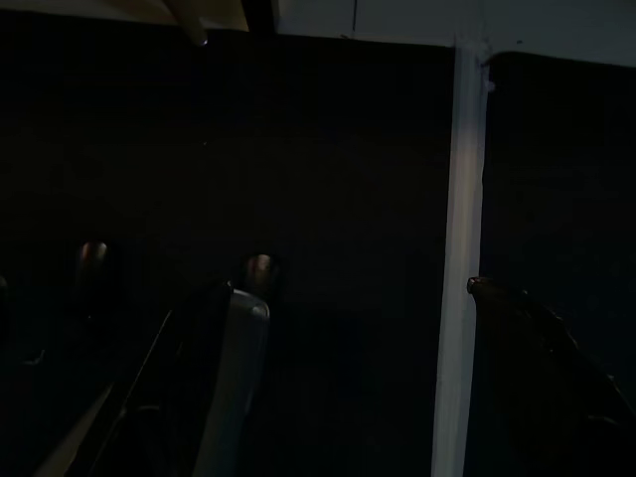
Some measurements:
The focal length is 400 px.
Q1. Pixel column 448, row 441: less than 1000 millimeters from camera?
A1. Yes.

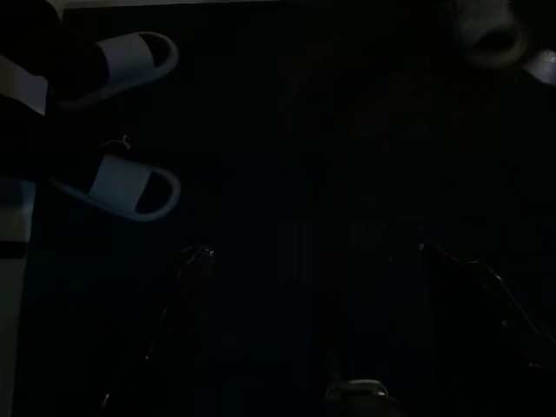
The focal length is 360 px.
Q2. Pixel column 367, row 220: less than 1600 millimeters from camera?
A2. Yes.

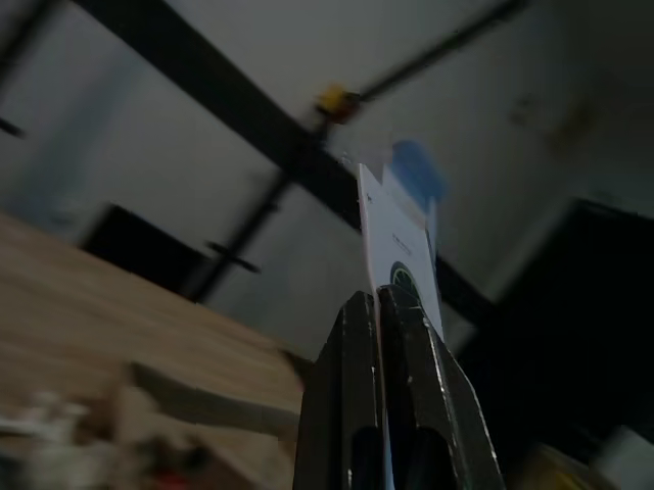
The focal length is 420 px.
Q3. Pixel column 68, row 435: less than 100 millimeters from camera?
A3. No.

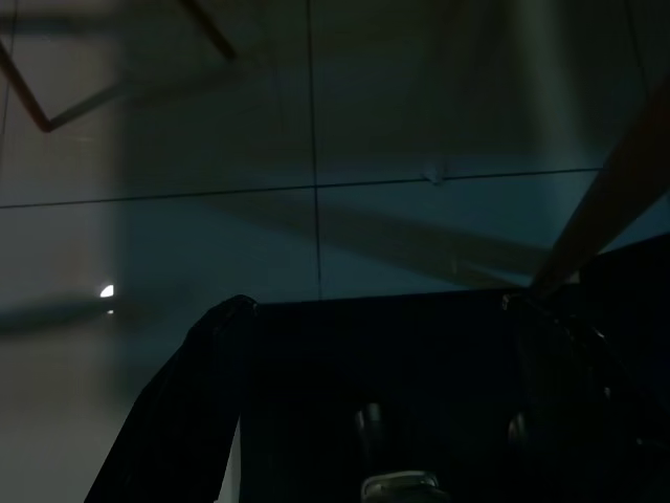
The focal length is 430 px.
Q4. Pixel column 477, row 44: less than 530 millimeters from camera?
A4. No.

